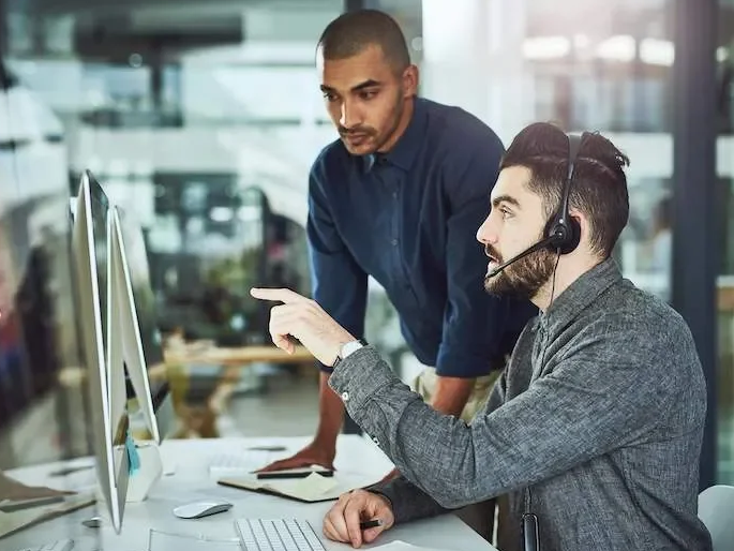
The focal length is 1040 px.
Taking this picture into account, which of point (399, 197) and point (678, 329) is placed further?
point (399, 197)

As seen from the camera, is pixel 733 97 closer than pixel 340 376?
No

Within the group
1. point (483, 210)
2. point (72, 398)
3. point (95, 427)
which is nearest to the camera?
point (95, 427)

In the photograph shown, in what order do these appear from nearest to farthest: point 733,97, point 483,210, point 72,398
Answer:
point 483,210, point 733,97, point 72,398

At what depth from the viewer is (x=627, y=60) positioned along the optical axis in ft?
11.6

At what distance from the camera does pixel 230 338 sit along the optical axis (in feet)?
13.0

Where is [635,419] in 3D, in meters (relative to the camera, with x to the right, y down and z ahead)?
(0.37, 0.20, 1.44)

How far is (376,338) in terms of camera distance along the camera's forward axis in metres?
3.61

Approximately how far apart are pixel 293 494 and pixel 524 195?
689mm

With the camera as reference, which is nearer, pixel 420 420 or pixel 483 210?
pixel 420 420

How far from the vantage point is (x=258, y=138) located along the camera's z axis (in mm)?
3864

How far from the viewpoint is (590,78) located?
11.7ft

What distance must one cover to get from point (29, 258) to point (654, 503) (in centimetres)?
303

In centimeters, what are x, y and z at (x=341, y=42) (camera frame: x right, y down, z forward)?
(-5, -48, 213)

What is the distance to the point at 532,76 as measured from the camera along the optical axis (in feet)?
11.7

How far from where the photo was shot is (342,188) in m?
2.36

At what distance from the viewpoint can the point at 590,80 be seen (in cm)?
357

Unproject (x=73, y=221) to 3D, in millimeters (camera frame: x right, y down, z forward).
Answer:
(-420, -77, 1484)

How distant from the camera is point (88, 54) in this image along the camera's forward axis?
3924 millimetres

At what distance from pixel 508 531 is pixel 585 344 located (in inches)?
27.1

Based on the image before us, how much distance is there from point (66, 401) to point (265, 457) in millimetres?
2399

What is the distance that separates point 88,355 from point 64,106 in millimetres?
2774

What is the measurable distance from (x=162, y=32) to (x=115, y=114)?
0.36 m
